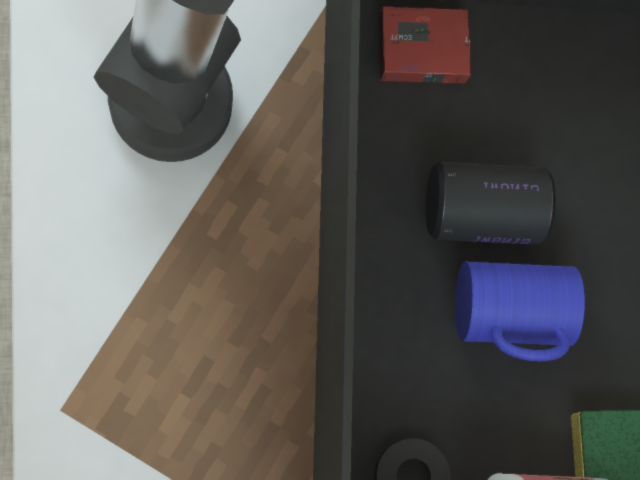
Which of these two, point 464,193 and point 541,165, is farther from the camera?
point 541,165

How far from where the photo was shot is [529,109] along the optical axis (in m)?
1.162

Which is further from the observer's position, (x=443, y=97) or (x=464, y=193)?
(x=443, y=97)

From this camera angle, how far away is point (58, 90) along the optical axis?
3.671ft

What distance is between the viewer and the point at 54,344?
1.064 meters

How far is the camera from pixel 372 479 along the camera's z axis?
3.490 feet

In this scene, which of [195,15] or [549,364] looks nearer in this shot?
[195,15]

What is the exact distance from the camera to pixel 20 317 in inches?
41.99

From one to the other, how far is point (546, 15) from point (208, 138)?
14.90 inches

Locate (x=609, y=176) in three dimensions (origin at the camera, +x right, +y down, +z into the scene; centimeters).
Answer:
(29.1, -6.4, 115.5)

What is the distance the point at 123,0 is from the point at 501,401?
1.774ft

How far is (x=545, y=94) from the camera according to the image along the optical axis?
116.8 cm

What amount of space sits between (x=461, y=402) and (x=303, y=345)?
15.9 centimetres

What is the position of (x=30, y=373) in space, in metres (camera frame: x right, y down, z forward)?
(-0.266, 0.123, 1.056)

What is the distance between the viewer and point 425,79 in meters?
1.149

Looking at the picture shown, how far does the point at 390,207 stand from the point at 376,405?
19.3 centimetres

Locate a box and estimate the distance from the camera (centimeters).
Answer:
[424,45], 113.9 centimeters

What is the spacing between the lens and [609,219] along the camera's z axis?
1.145 m
